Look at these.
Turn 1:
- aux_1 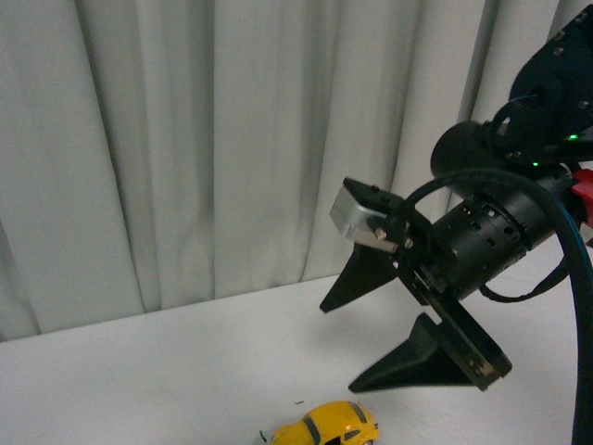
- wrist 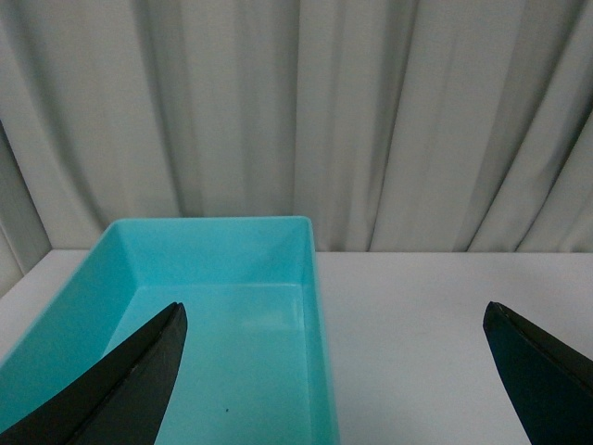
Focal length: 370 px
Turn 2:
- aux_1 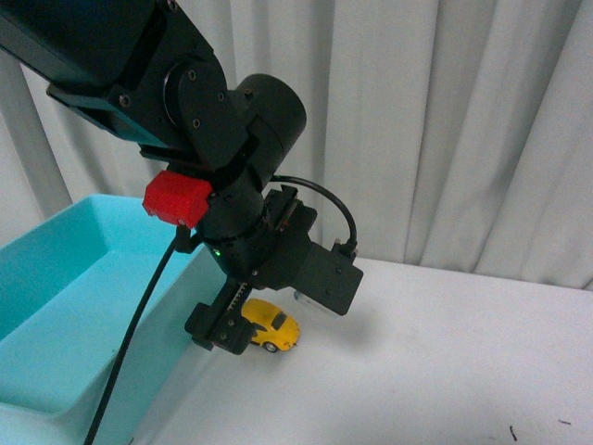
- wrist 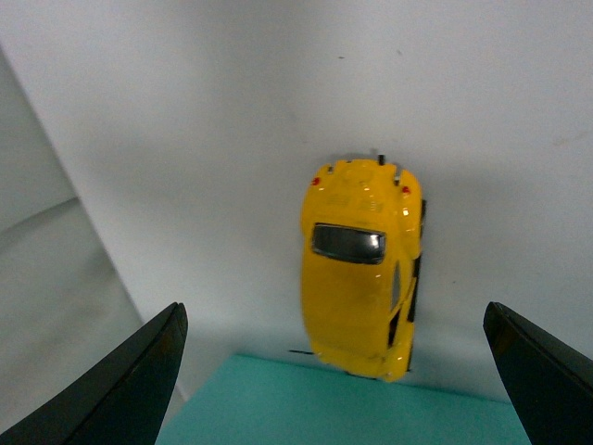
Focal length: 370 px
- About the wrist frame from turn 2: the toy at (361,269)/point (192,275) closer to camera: the toy at (361,269)
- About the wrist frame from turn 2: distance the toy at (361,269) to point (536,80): 8.2 centimeters
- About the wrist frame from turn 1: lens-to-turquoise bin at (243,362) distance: 39.2 centimeters
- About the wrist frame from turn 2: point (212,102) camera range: 16.8 centimeters
